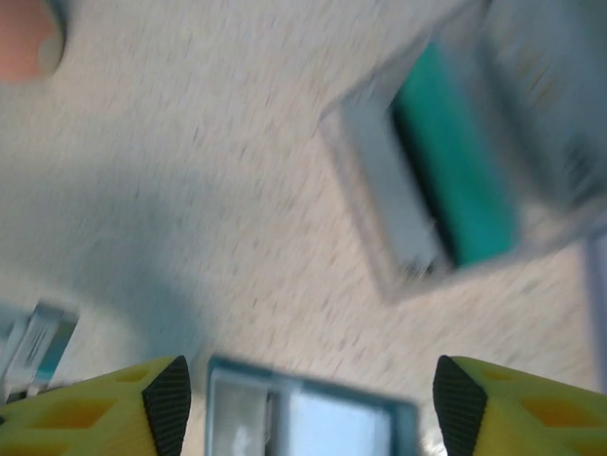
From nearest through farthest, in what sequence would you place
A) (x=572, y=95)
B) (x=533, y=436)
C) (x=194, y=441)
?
(x=533, y=436), (x=572, y=95), (x=194, y=441)

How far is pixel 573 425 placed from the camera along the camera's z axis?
6.3cm

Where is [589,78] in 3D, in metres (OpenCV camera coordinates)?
(0.086, -0.045, 0.114)

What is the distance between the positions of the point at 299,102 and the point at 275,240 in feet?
0.314

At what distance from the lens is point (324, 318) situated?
24.3 centimetres

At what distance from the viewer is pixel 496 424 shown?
0.210ft

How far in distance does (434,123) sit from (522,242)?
78 millimetres

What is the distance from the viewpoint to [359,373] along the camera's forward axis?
0.229 meters

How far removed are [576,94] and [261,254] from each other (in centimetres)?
20.1

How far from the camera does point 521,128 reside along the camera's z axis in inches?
6.28

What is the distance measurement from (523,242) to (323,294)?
117 mm

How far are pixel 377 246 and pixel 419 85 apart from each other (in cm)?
9.5

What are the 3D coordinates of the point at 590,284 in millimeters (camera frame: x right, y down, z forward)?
(131, 26, 171)

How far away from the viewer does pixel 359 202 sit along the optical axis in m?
0.235

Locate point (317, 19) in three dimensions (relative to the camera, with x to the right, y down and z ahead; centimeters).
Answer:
(0.9, -14.1, 25.9)

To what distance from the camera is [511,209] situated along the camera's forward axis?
5.40 inches

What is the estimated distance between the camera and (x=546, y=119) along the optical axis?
0.462ft

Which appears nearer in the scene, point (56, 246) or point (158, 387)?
point (158, 387)

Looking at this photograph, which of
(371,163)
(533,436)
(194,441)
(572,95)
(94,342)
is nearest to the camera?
(533,436)

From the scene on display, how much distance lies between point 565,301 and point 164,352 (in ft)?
0.946

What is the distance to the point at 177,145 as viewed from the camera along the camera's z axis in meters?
0.325

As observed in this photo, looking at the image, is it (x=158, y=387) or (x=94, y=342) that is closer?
(x=158, y=387)

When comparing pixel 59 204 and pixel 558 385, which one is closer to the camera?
pixel 558 385
